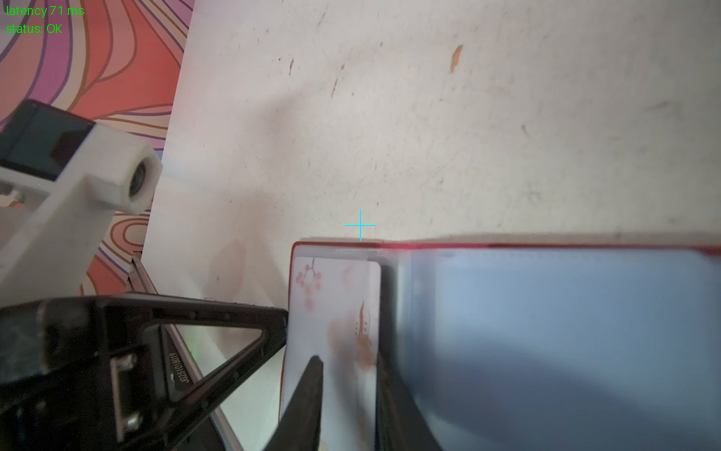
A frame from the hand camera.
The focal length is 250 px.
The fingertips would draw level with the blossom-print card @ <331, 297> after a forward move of 0.024 meters.
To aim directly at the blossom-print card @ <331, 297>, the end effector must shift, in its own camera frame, up.
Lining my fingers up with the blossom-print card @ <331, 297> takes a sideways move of 0.005 meters to the left.
